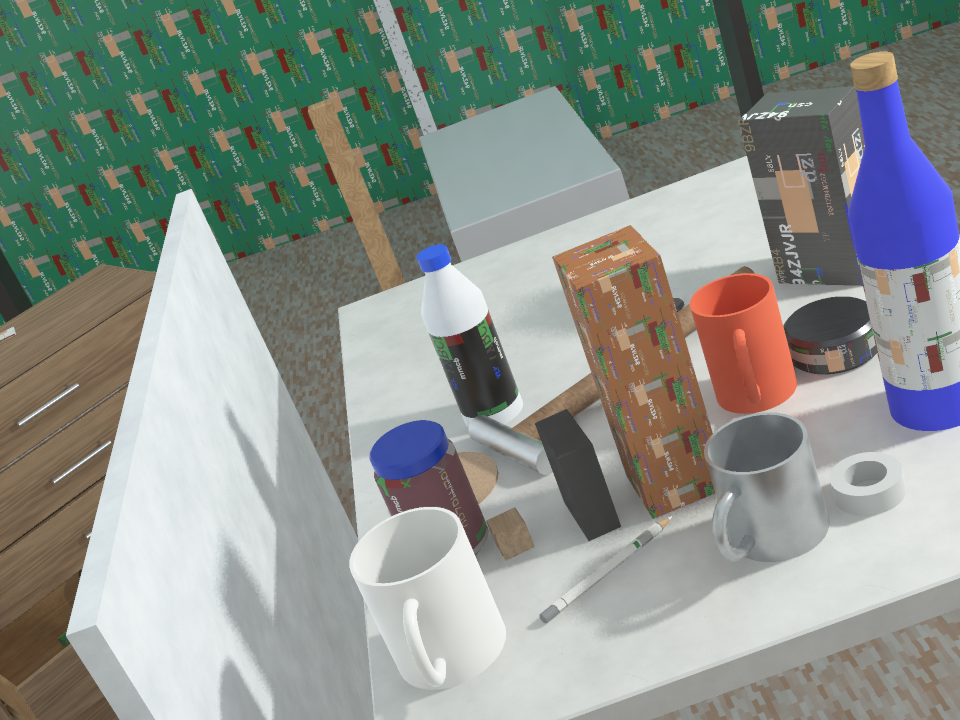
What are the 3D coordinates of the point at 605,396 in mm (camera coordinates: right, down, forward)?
(101, 29, 1012)

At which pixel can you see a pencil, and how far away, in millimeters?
(603, 571), 983 millimeters

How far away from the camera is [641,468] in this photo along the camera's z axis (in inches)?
39.61

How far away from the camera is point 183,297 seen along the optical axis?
4.256ft

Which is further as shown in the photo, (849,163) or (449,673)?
(849,163)

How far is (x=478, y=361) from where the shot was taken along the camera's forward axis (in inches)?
47.29

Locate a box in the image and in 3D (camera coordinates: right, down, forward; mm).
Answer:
(578, 474), at (79, 91, 1003)

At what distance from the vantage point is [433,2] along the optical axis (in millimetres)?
4222

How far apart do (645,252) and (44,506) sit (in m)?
1.822

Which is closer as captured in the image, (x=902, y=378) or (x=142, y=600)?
(x=142, y=600)

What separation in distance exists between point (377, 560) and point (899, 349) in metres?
0.437

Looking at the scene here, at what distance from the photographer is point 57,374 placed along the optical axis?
2.426m

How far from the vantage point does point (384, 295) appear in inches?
63.19

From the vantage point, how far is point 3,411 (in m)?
2.362

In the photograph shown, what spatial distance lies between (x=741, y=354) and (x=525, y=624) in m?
0.288

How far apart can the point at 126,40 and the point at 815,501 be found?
381.6 cm

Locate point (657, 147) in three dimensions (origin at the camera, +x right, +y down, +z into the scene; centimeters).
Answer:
(59.4, -71.2, 421.6)

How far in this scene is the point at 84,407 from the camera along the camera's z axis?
247.3 centimetres

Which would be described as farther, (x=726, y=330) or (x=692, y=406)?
(x=726, y=330)
